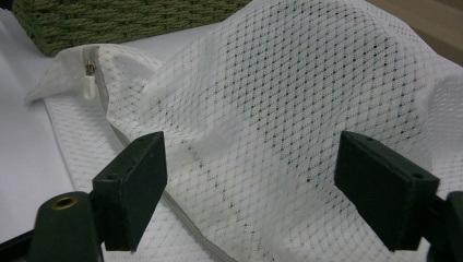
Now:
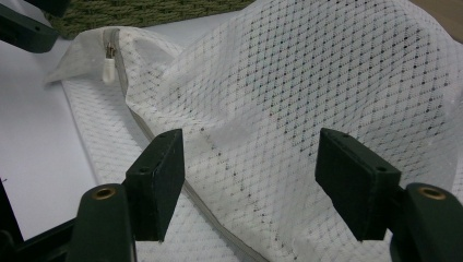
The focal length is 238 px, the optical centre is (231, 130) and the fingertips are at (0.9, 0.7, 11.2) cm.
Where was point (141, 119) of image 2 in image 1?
[122, 134]
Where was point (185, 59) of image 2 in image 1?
[164, 73]
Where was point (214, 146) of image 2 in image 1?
[195, 159]
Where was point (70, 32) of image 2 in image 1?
[53, 49]
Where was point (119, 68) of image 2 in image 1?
[100, 85]
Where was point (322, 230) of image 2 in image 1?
[303, 238]
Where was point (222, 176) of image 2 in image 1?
[203, 187]
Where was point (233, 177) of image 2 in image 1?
[214, 188]
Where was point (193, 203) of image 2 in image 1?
[176, 216]
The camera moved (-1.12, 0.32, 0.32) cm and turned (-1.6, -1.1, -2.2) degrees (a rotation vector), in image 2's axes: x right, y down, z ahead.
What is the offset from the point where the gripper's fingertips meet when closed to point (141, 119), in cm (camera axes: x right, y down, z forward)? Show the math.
Same point in image 1: (122, 134)
Lens distortion: small
Without the rotation = (122, 134) rotated by (1.6, 1.1, 2.2) degrees = (128, 123)
Disparity in x = 128 − 141 = -13 px
Pixels from centre = 128 − 231 = -103 px
Depth = (focal length × move right − pixels from centre × move ahead) / disparity = (238 × (-1.12) − (-103) × 0.32) / (-13) = (-266.56 − (-32.96)) / (-13) = -233.6 / (-13) = 18.0 cm
Right of the camera = (x − centre x) × depth / focal length = (141 − 231) × 18.0 / 238 = -6.8 cm
Down from the camera = (y − centre y) × depth / focal length = (119 − 130) × 18.0 / 238 = -0.8 cm
Offset = (right, down, depth) − fingertips = (-6.8, -0.8, 18.0) − (0.9, 0.7, 11.2) = (-7.7, -1.5, 6.8) cm
Between the fingers? no
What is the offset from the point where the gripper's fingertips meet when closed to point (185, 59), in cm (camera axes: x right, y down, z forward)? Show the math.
Same point in image 1: (164, 73)
Lens distortion: small
Without the rotation = (164, 73) rotated by (1.6, 1.1, 2.2) degrees = (171, 64)
Disparity in x = 171 − 185 = -14 px
Pixels from centre = 171 − 231 = -60 px
Depth = (focal length × move right − pixels from centre × move ahead) / disparity = (238 × (-1.12) − (-60) × 0.32) / (-14) = (-266.56 − (-19.2)) / (-14) = -247.36 / (-14) = 17.7 cm
Right of the camera = (x − centre x) × depth / focal length = (185 − 231) × 17.7 / 238 = -3.4 cm
Down from the camera = (y − centre y) × depth / focal length = (59 − 130) × 17.7 / 238 = -5.3 cm
Offset = (right, down, depth) − fingertips = (-3.4, -5.3, 17.7) − (0.9, 0.7, 11.2) = (-4.3, -6.0, 6.5) cm
Between the fingers? no
